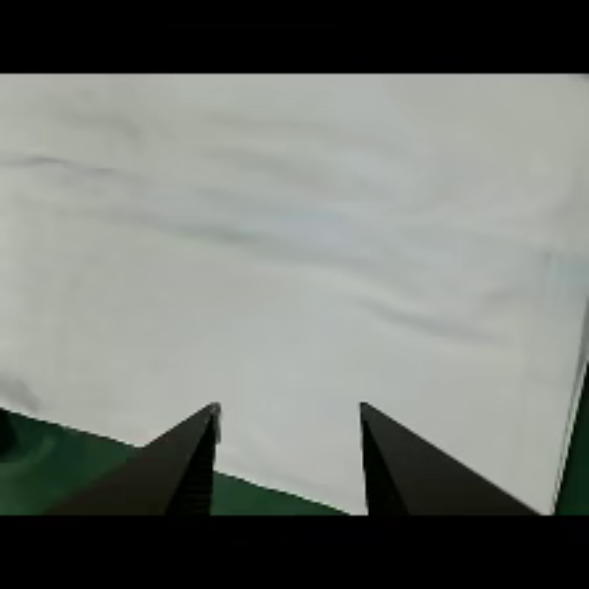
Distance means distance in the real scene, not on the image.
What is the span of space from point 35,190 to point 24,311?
0.08 m

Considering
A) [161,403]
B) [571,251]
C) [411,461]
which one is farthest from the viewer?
[161,403]

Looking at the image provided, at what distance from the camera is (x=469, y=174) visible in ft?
0.89

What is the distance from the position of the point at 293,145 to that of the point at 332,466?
0.17m

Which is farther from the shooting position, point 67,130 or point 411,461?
point 67,130

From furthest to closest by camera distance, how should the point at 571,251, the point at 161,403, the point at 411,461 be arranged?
1. the point at 161,403
2. the point at 571,251
3. the point at 411,461

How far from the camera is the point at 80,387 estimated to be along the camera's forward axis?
1.285 ft

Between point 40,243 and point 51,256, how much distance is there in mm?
11

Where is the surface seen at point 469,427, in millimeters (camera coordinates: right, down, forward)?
(106, 50, 298)

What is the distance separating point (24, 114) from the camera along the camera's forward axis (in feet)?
1.18

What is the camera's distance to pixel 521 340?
28.0 centimetres

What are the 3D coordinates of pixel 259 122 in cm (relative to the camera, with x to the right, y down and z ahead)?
(0.2, -10.4, 30.6)

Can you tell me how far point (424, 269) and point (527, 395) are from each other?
0.250 feet

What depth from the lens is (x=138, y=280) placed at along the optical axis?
0.35 metres

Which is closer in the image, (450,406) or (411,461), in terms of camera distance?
(411,461)

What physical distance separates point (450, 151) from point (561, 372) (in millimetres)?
113

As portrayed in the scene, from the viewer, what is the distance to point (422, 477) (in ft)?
0.39

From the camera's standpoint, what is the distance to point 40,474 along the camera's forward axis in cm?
42.3

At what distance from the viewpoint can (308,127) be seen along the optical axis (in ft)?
0.97

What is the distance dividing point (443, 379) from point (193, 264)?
14.7 cm

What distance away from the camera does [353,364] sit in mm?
315

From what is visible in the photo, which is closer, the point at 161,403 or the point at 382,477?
the point at 382,477

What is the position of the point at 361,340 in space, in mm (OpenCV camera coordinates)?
(54, 7, 310)
